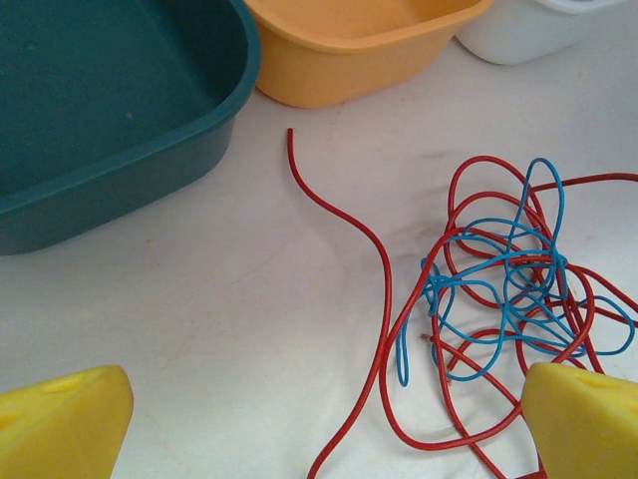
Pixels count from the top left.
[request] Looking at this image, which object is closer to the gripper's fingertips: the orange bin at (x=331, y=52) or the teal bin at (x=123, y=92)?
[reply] The orange bin.
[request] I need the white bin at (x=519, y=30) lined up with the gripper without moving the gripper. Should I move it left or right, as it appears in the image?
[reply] Left.
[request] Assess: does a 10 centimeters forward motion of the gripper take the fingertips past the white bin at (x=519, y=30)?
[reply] Nope.
